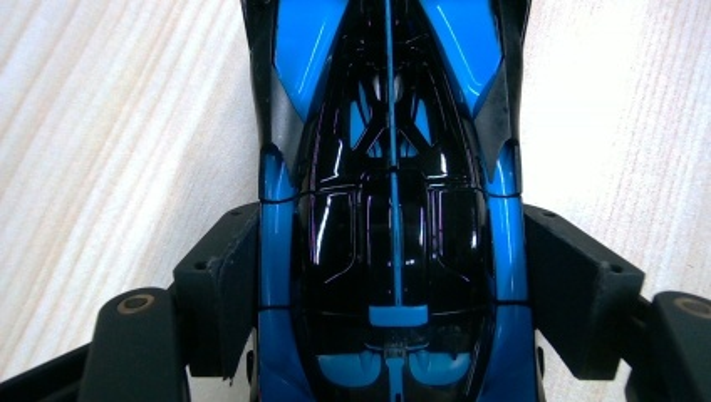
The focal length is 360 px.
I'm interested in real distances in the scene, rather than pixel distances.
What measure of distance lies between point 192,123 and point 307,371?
88 mm

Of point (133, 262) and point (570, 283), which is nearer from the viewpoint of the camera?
point (570, 283)

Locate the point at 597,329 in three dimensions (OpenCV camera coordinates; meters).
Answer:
(0.043, 0.023, 0.063)

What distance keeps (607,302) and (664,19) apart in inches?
4.11

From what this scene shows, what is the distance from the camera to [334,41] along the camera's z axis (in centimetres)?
7.8

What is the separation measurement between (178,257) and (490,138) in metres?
0.10

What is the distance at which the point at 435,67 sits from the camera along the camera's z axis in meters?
0.08

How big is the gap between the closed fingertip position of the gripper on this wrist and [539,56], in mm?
71

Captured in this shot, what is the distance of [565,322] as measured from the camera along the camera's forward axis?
69mm

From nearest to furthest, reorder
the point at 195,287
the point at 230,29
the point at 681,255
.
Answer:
1. the point at 195,287
2. the point at 681,255
3. the point at 230,29

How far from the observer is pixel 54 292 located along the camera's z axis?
11.6cm

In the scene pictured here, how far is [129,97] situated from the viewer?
123 millimetres

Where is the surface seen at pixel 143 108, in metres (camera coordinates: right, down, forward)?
(-0.071, -0.031, 0.122)

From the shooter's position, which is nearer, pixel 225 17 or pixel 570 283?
pixel 570 283

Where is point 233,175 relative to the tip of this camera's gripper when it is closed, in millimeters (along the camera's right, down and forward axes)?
(-49, -15, 4)

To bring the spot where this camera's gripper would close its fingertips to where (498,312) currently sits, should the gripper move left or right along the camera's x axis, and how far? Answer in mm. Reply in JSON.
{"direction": "right", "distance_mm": 19}

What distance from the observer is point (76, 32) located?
0.13 m

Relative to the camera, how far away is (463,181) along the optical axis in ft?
0.24

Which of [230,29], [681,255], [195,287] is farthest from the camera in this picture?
[230,29]

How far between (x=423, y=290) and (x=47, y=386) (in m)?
0.06

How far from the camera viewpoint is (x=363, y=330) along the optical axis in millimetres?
71

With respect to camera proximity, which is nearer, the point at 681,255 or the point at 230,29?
the point at 681,255

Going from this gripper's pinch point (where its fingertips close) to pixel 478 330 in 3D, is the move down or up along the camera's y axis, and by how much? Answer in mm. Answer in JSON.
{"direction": "down", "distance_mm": 19}

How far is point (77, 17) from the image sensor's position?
0.424 ft

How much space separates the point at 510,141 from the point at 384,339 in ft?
0.16

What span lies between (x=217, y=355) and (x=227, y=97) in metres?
0.09

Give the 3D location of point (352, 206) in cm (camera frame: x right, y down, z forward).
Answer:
(0.0, 0.1, 7.3)
